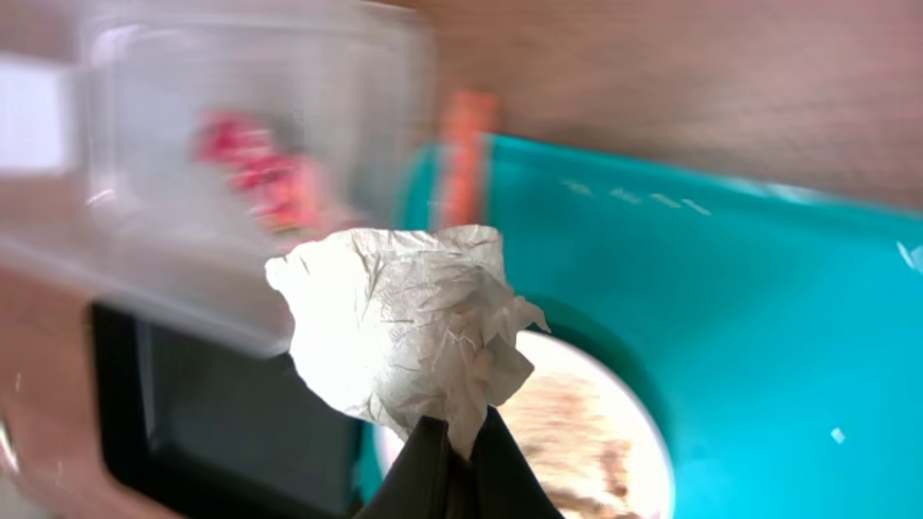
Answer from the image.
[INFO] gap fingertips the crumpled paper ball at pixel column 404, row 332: 2.3 cm.
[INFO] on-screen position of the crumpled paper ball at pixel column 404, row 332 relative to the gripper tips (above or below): Above.
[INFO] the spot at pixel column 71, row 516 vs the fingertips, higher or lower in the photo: Lower.
